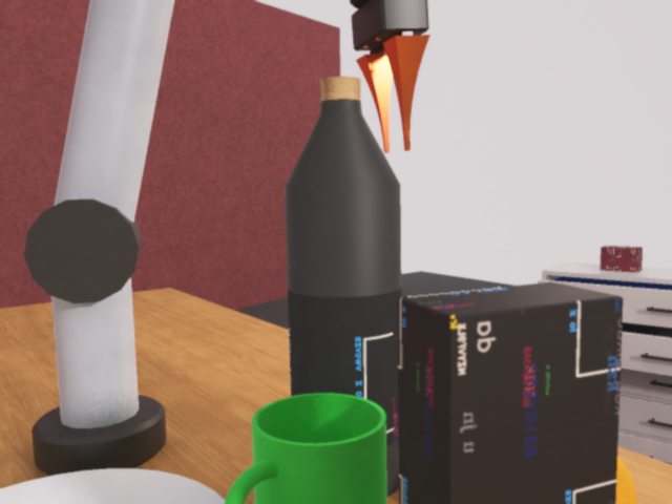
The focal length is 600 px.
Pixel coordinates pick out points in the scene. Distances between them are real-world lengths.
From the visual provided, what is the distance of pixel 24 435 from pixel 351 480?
39.5 cm

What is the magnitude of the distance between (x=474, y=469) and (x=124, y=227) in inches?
13.77

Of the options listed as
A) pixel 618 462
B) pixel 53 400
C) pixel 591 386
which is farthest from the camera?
pixel 53 400

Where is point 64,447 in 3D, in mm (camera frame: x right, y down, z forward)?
(-217, 157, 477)

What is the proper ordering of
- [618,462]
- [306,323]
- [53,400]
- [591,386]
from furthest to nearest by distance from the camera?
[53,400], [306,323], [618,462], [591,386]

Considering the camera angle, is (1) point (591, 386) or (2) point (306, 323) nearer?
(1) point (591, 386)

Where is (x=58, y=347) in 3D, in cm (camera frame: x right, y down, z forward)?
(-23.3, 8.0, 49.9)

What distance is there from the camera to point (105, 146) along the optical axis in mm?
479

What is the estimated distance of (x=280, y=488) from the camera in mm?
333

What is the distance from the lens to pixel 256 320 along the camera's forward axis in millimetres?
1036

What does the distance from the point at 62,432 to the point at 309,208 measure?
0.932 ft

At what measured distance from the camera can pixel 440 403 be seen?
0.743ft

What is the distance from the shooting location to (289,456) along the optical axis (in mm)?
328

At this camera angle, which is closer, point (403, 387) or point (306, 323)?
point (403, 387)

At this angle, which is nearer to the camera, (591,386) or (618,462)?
(591,386)

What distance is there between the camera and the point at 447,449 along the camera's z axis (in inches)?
8.79

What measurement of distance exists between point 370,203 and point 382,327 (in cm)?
9.0

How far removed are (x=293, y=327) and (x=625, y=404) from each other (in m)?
1.939

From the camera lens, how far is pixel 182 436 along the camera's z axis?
1.847 ft

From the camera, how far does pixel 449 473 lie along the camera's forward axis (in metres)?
0.223

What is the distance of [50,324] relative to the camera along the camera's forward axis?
1036 millimetres

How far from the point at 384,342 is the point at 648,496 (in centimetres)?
22.7

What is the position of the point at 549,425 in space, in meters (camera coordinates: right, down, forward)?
(0.085, 0.069, 0.238)
